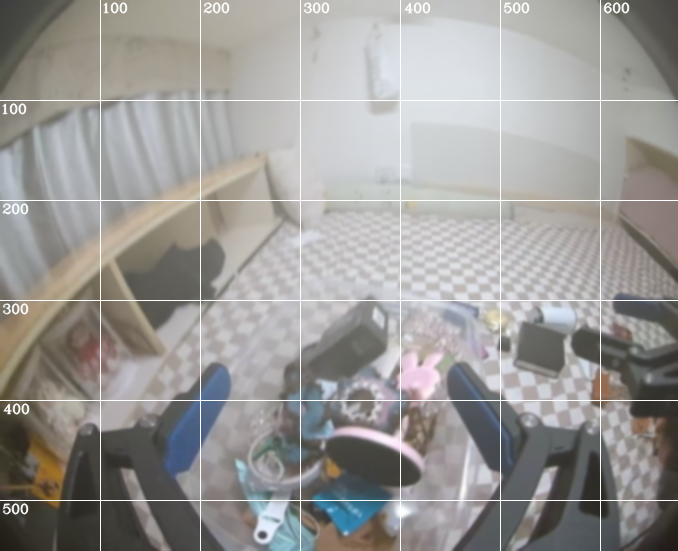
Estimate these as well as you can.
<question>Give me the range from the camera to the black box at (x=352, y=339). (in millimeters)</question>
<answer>303</answer>
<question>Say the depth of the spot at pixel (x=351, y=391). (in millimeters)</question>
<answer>269</answer>
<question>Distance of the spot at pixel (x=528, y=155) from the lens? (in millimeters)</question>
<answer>888</answer>
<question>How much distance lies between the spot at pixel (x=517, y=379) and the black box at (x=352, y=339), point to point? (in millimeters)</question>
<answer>385</answer>
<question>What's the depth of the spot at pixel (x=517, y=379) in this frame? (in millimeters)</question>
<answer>412</answer>
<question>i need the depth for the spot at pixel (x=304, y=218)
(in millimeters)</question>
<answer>1017</answer>
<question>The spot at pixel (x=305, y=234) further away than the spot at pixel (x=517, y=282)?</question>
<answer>Yes</answer>
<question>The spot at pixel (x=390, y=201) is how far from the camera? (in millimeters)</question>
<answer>1089</answer>
